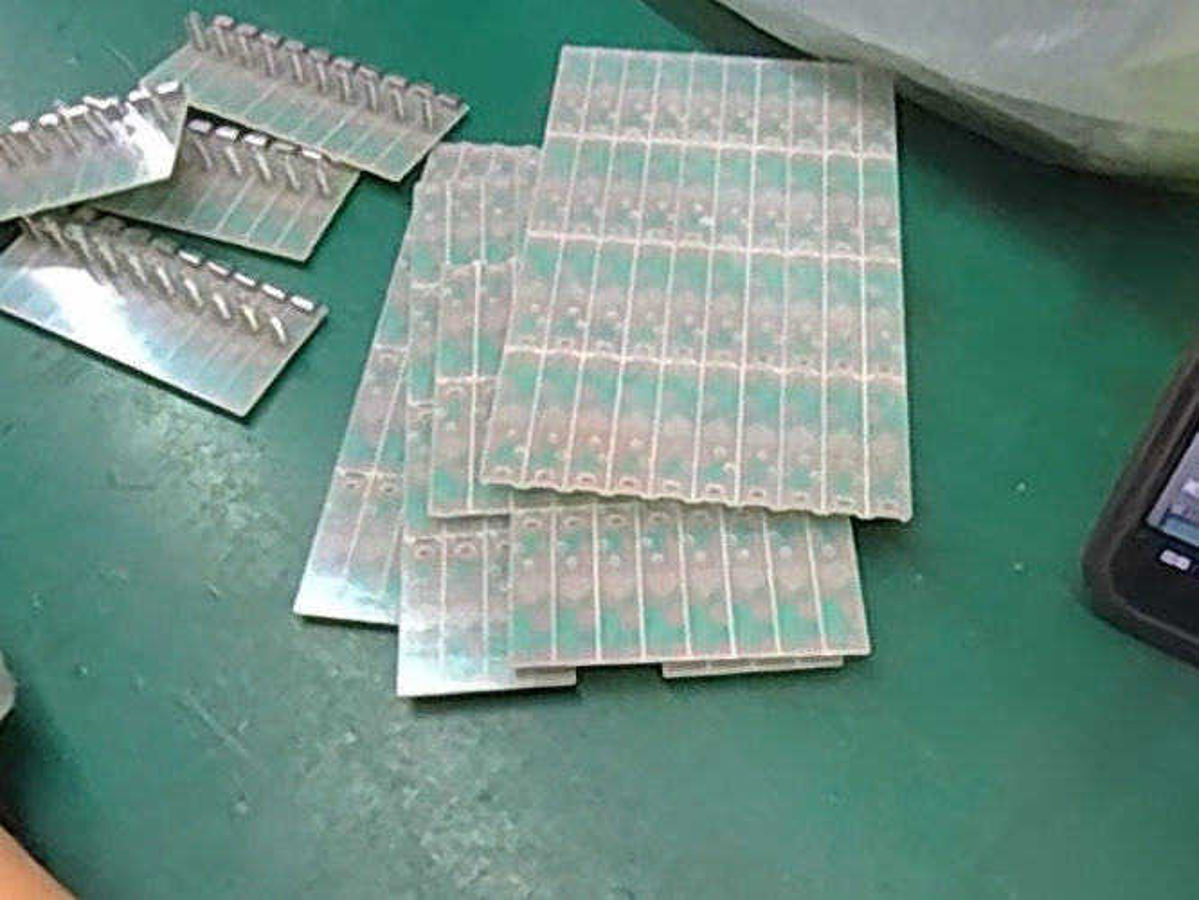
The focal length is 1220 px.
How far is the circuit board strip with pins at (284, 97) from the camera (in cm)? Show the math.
Edges: (178, 48), (438, 143)
Real size ~ 7.0 cm
Size in pixels = sqrt((438 - 178)**2 + (143 - 48)**2) = 277 px
Distance = focal length * real size / size in pixels = 1220 * 7.0 / 277 = 30.8 cm
